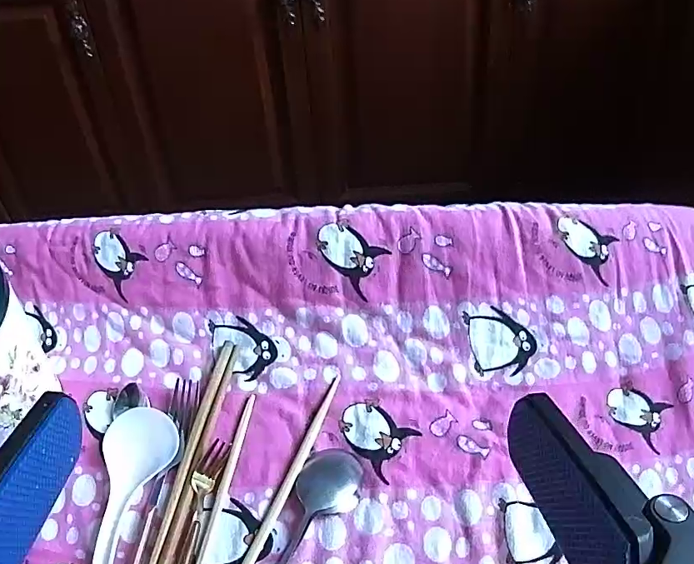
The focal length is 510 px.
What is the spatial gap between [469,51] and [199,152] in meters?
0.59

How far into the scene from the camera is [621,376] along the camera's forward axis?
34.6cm

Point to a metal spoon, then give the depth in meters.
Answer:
(324, 482), 0.311 meters

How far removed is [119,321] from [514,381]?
1.020 ft

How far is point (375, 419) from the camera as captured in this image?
34.0cm

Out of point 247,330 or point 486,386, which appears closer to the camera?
point 486,386

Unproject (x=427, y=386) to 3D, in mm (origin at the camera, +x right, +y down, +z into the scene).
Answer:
(58, 74, 358)

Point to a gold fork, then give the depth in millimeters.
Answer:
[203,474], 312 millimeters

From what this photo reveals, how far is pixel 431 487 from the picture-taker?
0.31 m

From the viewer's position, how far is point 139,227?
0.40m

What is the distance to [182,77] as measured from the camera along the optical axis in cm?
90.2

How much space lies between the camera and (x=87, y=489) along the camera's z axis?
301 mm

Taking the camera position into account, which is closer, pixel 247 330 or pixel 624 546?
pixel 624 546

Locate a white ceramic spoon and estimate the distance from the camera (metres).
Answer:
(124,486), 0.301 metres

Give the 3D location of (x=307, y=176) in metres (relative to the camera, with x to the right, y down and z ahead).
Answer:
(-0.084, -0.230, 1.103)

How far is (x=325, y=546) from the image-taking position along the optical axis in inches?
11.08

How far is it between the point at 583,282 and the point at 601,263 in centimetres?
2.2

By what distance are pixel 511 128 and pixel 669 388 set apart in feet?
2.68

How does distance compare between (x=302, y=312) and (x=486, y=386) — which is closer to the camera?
(x=486, y=386)

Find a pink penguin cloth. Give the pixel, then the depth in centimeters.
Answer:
[574, 270], 37.9 centimeters

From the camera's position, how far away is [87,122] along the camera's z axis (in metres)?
0.95
